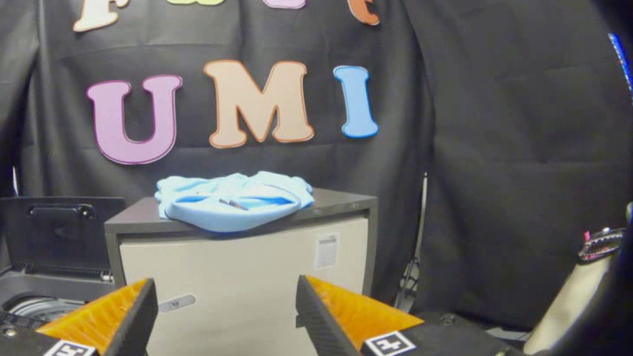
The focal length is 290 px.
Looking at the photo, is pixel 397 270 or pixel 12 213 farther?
pixel 397 270

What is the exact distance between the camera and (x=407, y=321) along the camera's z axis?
106mm

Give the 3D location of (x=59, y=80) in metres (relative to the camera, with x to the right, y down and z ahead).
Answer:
(-0.773, -0.356, 0.572)

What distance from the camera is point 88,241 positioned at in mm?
458

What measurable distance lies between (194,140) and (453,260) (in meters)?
1.196

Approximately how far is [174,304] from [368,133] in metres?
0.912

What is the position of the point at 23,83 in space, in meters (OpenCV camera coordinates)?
(-0.869, -0.341, 0.478)

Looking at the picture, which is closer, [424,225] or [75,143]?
[75,143]

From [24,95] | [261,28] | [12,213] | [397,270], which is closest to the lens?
[12,213]

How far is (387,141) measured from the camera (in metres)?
1.073

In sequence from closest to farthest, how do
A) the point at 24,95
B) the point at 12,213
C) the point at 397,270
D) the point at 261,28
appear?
1. the point at 12,213
2. the point at 24,95
3. the point at 261,28
4. the point at 397,270

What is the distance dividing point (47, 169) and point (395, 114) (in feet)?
4.161

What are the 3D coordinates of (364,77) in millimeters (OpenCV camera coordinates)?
(207, -432, 1038)

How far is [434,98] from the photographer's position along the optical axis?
1.212 m

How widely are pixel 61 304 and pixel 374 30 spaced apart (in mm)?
1534

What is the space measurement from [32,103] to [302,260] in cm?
93.7

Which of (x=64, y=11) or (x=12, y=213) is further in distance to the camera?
(x=64, y=11)

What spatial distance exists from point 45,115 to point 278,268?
86.5 cm

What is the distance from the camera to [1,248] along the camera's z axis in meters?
0.403

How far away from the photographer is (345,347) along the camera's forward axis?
87 mm

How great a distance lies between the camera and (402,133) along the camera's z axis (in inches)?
42.80

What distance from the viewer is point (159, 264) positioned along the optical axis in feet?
0.940

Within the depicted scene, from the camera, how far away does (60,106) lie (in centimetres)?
58.4
